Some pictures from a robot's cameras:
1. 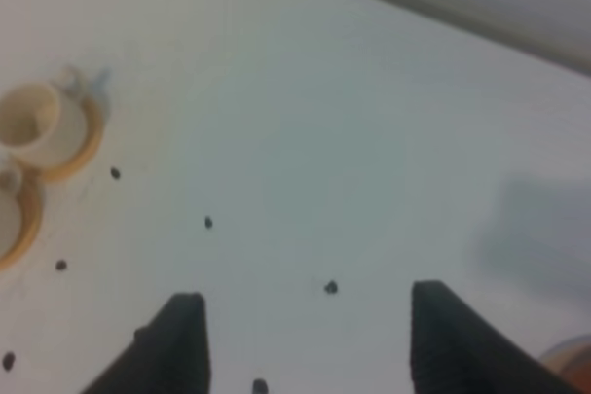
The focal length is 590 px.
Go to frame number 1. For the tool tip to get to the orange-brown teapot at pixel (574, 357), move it 6.4 in right, 6.0 in down and 6.2 in forward.
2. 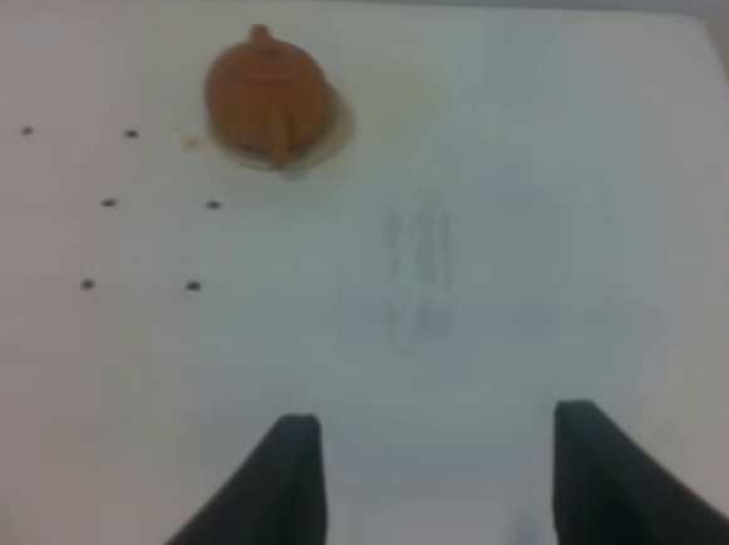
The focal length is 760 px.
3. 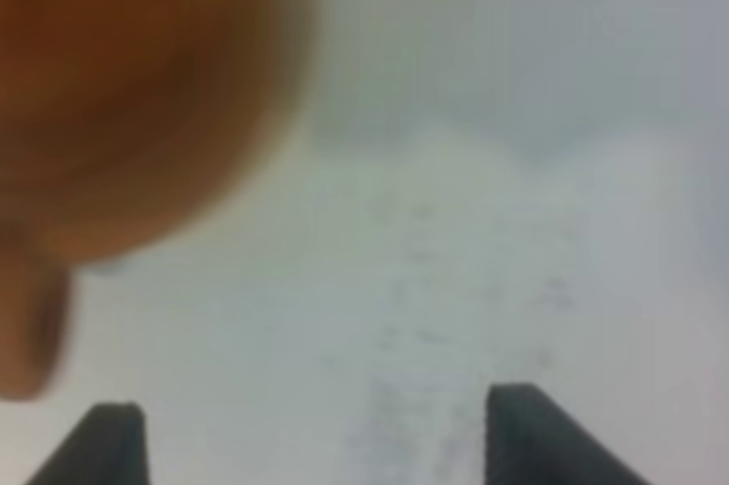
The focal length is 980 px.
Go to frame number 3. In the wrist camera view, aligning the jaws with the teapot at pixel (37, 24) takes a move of 1.9 in left and 1.1 in up.
